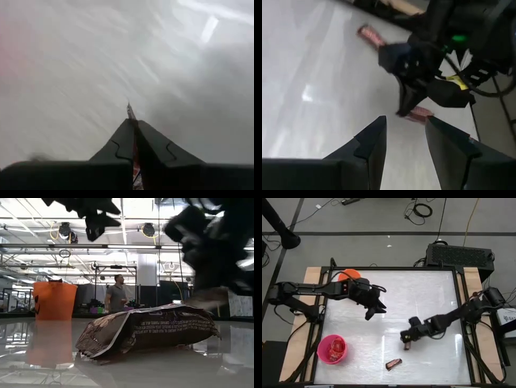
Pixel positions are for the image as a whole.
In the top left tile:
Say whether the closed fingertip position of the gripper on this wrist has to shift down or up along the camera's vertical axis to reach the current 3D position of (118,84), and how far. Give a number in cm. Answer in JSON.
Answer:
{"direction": "up", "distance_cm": 2.8}

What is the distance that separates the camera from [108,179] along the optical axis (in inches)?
1.39

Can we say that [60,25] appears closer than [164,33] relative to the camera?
No

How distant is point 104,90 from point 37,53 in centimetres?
10.4

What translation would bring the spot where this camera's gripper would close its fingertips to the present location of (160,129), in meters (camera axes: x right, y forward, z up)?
(0.022, 0.033, -0.010)

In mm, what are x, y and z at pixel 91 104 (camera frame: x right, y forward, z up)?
(-36, 173, -10)

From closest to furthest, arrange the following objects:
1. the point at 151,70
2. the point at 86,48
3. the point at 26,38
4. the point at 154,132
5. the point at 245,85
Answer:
1. the point at 154,132
2. the point at 245,85
3. the point at 151,70
4. the point at 86,48
5. the point at 26,38

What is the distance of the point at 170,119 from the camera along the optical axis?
138mm

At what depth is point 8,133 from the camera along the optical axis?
266 millimetres

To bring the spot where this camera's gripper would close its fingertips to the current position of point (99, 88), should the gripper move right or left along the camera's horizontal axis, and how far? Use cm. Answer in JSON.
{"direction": "left", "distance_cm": 3.3}

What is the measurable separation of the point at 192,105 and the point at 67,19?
0.474 ft

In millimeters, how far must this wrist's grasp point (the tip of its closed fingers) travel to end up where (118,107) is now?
52

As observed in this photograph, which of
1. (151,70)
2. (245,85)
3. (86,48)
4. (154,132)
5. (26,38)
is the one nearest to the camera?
(154,132)

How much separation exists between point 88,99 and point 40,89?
0.251 feet

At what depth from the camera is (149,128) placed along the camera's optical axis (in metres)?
0.090

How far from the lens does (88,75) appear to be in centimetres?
17.0

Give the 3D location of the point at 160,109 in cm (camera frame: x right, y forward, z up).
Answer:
(2.7, 14.0, -1.2)

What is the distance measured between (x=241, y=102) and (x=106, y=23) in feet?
0.398

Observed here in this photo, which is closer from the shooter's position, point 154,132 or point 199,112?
point 154,132

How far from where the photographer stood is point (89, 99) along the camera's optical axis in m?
0.174

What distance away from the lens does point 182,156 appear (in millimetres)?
63

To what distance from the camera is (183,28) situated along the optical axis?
12.2 cm

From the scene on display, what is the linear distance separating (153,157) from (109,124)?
0.335ft

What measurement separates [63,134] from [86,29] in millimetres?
122

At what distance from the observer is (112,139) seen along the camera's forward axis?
0.075 m

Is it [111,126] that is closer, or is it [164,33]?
[164,33]

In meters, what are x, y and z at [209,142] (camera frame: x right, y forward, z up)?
(0.060, 0.126, -0.035)
